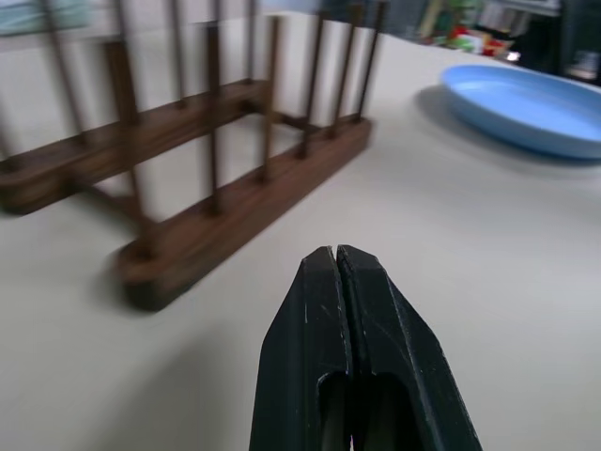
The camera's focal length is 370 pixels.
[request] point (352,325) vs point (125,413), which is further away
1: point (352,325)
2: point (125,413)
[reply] 2
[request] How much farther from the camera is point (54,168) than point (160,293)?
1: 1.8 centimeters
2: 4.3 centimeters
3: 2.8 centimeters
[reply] 2
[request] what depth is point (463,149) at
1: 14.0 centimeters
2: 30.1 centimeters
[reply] 2
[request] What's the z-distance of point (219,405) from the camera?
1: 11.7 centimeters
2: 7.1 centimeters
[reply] 1
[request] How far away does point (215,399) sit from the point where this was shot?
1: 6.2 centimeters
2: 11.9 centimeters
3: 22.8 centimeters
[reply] 2
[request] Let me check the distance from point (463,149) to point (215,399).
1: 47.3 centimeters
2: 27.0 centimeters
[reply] 2
